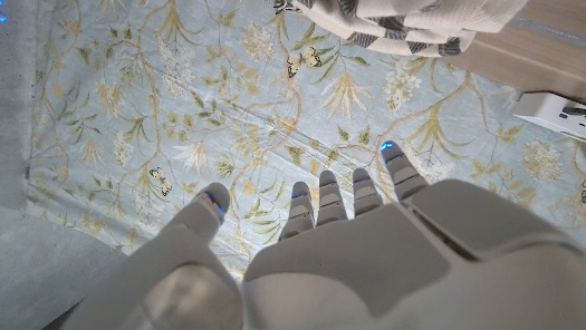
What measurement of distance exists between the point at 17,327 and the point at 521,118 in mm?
1934

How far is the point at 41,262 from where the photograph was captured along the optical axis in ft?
3.645

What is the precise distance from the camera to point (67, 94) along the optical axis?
31.11 inches

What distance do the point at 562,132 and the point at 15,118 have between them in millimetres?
1477

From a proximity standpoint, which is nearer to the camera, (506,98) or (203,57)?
(506,98)

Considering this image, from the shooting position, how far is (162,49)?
675mm

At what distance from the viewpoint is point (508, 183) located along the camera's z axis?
21.02 inches

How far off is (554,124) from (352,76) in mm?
381

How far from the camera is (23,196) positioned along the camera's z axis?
94.6 centimetres

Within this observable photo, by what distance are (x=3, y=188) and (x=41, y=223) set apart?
22.2 centimetres

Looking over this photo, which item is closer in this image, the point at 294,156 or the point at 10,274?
the point at 294,156

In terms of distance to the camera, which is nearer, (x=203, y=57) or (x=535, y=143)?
(x=535, y=143)

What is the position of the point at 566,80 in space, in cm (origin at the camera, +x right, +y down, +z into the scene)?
(41.3, -11.7, 36.3)

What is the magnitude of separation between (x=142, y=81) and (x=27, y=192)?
2.165 ft

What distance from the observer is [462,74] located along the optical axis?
516 millimetres

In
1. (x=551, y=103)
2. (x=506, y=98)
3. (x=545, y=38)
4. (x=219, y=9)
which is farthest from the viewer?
(x=219, y=9)

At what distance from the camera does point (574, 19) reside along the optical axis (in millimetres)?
224

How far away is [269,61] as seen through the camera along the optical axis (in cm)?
61.0

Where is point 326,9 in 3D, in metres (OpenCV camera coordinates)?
(0.047, -0.198, 0.343)

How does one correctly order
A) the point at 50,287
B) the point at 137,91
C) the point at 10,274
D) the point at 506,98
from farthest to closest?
the point at 50,287, the point at 10,274, the point at 137,91, the point at 506,98

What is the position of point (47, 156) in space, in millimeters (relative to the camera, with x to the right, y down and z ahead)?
(-832, -26, 866)

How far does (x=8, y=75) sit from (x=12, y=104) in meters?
0.086

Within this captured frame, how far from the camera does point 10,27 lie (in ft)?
2.453
